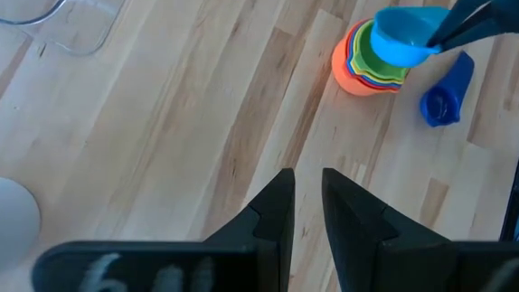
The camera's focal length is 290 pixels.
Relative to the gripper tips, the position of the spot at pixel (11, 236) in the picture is lower.
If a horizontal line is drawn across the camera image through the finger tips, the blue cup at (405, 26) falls above it.
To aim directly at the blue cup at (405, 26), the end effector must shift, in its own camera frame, up.
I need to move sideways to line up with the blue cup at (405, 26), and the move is 4.1 inches right.
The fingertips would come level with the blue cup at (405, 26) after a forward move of 7.7 inches.
